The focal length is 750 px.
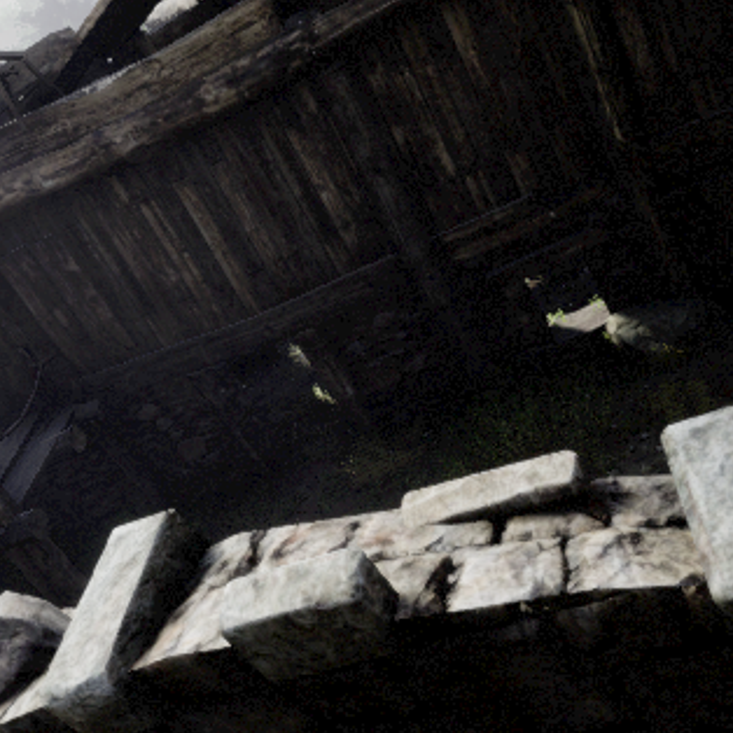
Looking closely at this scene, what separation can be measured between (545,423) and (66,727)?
5.52 meters

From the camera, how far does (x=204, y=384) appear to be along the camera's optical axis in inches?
375

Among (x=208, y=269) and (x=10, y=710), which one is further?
(x=208, y=269)

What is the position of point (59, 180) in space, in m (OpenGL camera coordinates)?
(-3.25, 1.99, -8.38)

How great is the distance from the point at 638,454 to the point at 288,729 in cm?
507

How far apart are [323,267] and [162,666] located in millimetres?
6346

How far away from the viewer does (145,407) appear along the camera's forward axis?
9911 millimetres

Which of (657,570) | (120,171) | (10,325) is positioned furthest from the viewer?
(10,325)

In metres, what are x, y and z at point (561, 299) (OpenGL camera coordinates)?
(2.86, 0.97, -10.67)

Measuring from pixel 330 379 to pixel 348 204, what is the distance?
2.24m

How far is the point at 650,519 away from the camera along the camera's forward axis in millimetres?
2635

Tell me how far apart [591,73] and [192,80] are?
13.1ft

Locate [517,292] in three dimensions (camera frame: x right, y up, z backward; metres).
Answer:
(1.75, 0.85, -8.49)

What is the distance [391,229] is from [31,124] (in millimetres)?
3905

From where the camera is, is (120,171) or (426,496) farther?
(120,171)

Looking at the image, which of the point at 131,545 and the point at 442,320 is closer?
the point at 131,545

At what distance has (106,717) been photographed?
2.86 metres

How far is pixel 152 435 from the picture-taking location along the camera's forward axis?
1019cm

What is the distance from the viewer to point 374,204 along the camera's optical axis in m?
8.15

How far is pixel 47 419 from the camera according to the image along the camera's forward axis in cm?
988

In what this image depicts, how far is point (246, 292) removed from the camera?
29.3ft

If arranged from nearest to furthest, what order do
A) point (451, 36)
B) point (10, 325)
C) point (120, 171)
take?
point (451, 36) < point (120, 171) < point (10, 325)

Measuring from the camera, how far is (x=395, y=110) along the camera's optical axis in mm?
7685
